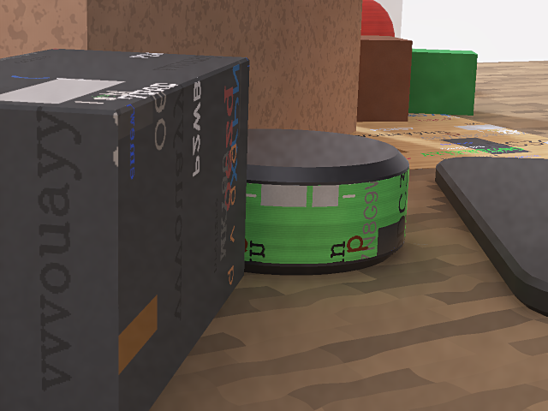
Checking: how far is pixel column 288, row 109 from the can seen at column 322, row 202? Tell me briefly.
Estimated: 20.2cm.

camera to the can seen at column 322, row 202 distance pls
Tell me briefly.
Approximately 32.1cm.

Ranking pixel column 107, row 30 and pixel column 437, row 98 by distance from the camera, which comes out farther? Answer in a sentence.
The farther one is pixel column 437, row 98.

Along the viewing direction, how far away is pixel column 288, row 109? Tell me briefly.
Looks like 51.8cm.

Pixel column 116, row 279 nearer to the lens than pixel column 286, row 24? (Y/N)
Y

